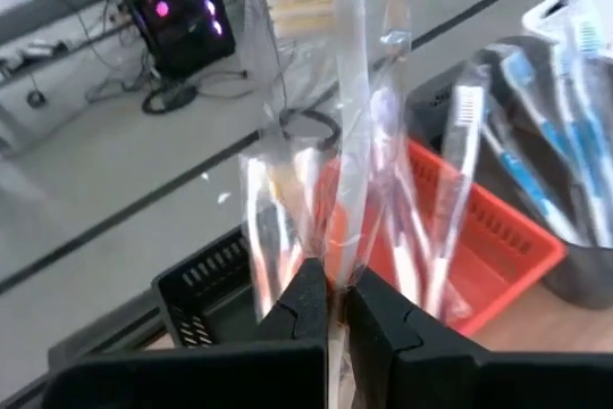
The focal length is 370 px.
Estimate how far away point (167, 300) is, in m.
0.248
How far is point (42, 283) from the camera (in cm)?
141.3
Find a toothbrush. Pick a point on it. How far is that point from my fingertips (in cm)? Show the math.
Where the fingertips would meet: pixel (334, 272), depth ≈ 11.0 cm
Toothbrush: pixel (470, 96), depth ≈ 25.2 cm
Forward = object depth - fingertip depth = 25.2 - 11.0 = 14.2 cm
Right of the fingertips ≈ 10.7 cm
Down from the fingertips ≈ -9.7 cm
Total distance = √(forward² + right² + down²) = √(14.2² + 10.7² + (-9.7)²) = 20.3 cm
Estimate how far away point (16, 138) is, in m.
2.124
